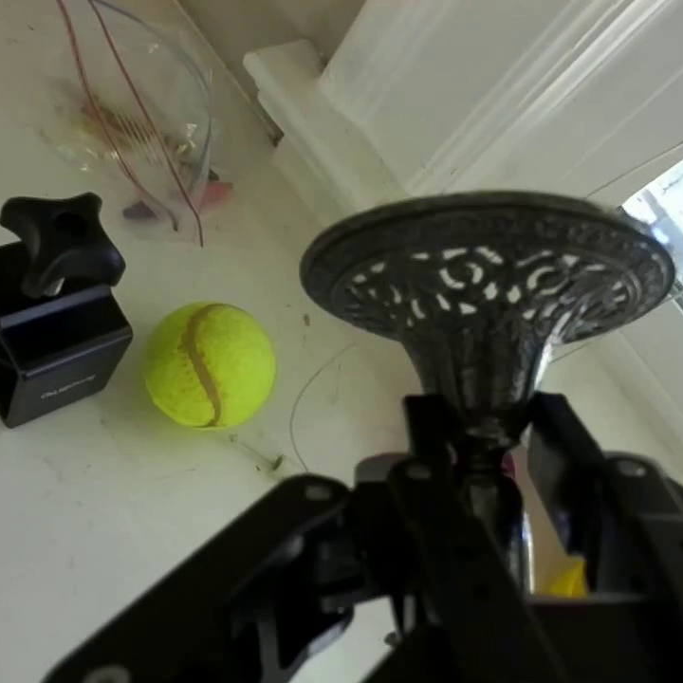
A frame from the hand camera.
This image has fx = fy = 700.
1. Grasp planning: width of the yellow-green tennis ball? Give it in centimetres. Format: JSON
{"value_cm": 6.2}
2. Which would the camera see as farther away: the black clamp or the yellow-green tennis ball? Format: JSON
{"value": "yellow-green tennis ball"}
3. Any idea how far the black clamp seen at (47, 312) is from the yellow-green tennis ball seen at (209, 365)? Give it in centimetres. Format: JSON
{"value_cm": 7.4}
